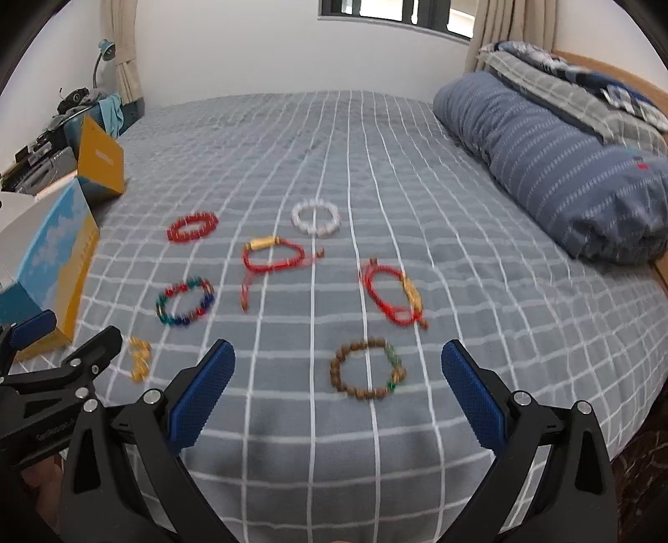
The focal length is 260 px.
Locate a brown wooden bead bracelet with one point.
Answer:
[368, 368]

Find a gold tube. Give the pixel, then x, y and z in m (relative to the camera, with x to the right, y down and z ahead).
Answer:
(263, 244), at (-0.092, -0.033, 0.294)

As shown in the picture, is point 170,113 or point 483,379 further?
point 170,113

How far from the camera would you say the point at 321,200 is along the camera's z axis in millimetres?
384

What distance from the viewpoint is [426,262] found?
0.979 feet

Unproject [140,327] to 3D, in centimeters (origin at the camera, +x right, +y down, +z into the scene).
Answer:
(-21.1, 5.8, 20.5)

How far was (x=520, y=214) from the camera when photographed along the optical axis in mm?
400

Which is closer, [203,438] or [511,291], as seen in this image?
[203,438]

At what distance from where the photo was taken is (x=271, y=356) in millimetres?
205

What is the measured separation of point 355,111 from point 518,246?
78.1 cm

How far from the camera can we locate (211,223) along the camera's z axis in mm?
318

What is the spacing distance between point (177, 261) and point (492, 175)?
711 mm

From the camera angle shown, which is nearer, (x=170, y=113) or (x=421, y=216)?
(x=421, y=216)

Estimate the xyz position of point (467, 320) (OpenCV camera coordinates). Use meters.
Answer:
(0.131, 0.050, 0.241)

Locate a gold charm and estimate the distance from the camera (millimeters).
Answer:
(413,294), 256 millimeters

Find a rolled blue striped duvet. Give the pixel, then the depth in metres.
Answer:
[550,167], 0.314 metres

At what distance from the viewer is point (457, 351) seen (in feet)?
0.325

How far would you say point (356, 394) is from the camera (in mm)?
187

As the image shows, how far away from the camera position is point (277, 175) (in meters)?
0.453

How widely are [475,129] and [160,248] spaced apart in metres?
0.792

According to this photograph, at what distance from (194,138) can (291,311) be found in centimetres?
78.1
